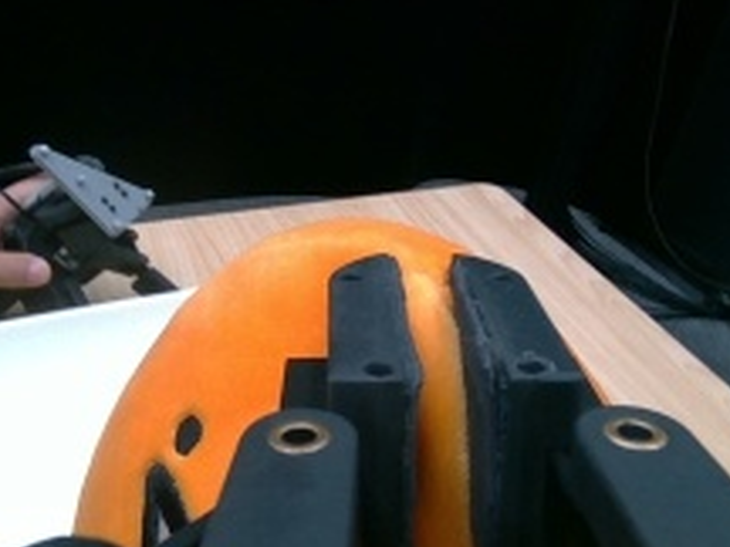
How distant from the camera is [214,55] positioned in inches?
58.14

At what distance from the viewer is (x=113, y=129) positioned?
147.6cm

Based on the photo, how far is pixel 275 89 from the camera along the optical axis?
1578 millimetres

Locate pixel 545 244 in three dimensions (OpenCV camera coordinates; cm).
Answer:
(18.2, -2.9, 74.4)

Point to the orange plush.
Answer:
(234, 346)

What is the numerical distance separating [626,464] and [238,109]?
1572 millimetres

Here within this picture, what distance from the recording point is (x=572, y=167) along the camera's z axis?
1.93m

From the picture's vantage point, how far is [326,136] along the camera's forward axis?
1705mm

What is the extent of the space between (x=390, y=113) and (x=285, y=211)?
1069 millimetres

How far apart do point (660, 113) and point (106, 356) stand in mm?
1677

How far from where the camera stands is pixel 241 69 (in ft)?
4.98

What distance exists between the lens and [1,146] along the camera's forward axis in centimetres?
139.8

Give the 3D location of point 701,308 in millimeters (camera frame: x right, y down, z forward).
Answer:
(847, 89, 1859)

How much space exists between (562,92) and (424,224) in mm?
1241

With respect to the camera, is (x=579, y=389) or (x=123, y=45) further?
(x=123, y=45)

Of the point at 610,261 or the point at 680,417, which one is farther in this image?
the point at 610,261

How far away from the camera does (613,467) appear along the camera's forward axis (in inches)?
2.58

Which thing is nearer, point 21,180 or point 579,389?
point 579,389
